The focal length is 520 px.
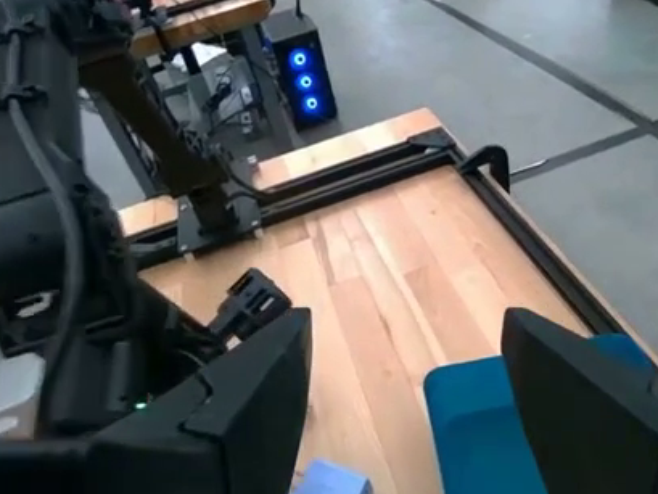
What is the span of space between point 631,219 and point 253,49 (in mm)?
1542

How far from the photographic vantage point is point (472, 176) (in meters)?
0.75

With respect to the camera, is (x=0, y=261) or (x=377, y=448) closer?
(x=0, y=261)

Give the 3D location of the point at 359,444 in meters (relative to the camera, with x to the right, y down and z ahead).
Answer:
(0.030, 0.188, 0.498)

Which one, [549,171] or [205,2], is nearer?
[205,2]

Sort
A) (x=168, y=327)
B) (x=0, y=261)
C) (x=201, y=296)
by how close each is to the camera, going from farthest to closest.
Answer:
1. (x=201, y=296)
2. (x=168, y=327)
3. (x=0, y=261)

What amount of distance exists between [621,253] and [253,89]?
5.938 ft

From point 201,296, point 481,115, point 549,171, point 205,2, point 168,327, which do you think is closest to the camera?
point 168,327

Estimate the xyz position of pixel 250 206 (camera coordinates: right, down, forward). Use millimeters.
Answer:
(-116, -61, 793)

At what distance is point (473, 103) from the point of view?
2580 mm

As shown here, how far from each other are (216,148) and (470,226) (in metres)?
0.35

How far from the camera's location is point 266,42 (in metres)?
2.54

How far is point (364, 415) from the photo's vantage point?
519 mm

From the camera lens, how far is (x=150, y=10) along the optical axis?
5.772 feet

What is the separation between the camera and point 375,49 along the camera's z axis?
334.9cm

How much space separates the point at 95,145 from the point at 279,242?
2.76 m

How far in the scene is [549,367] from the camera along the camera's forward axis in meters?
0.08

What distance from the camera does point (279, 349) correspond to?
3.31 inches

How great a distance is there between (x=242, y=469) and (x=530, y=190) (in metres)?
2.10

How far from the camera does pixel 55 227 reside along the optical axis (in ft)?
0.96

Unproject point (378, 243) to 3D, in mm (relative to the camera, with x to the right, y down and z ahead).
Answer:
(69, -5, 705)

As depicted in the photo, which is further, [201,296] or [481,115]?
[481,115]

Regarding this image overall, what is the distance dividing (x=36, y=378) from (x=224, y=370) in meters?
0.69
